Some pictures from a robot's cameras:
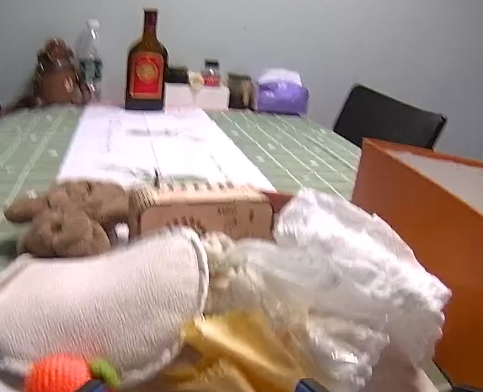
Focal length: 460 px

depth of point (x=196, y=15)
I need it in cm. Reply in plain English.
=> The distance from the camera to point (x=196, y=15) is 118.0cm.
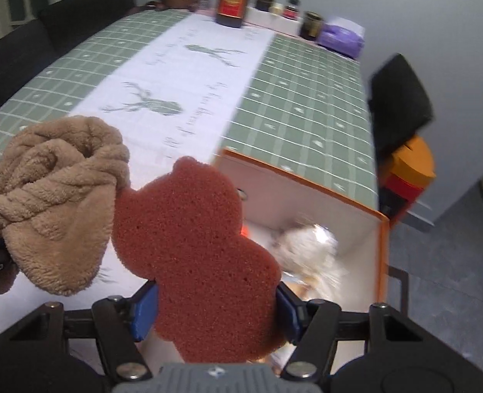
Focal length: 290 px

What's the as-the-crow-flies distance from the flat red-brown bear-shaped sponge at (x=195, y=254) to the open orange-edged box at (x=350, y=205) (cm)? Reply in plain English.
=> The real-world distance between the flat red-brown bear-shaped sponge at (x=195, y=254) and the open orange-edged box at (x=350, y=205) is approximately 24.3cm.
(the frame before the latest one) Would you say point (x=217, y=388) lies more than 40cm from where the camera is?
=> No.
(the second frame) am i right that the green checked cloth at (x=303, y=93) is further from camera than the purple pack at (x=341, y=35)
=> No.
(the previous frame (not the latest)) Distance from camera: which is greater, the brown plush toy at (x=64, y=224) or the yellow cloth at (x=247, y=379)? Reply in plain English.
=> Of the two, the brown plush toy at (x=64, y=224) and the yellow cloth at (x=247, y=379), the farther is the brown plush toy.
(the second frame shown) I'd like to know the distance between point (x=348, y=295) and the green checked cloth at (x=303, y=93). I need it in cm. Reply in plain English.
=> The green checked cloth at (x=303, y=93) lies at a distance from point (x=348, y=295) of about 48.6cm.
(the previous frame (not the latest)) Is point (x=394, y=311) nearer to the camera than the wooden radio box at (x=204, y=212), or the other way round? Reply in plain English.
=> Comparing the wooden radio box at (x=204, y=212) with point (x=394, y=311), the nearer to the camera is point (x=394, y=311).
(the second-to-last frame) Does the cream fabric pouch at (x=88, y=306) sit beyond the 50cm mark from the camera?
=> No.
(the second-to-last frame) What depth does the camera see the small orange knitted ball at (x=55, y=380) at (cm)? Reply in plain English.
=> The distance from the camera to the small orange knitted ball at (x=55, y=380) is 19.3cm.
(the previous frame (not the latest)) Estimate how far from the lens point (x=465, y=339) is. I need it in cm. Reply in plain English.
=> In camera coordinates, point (x=465, y=339) has a depth of 28.4cm.
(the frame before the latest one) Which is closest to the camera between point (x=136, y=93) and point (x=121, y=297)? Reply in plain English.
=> The nearer to the camera, of point (x=136, y=93) and point (x=121, y=297), is point (x=121, y=297).
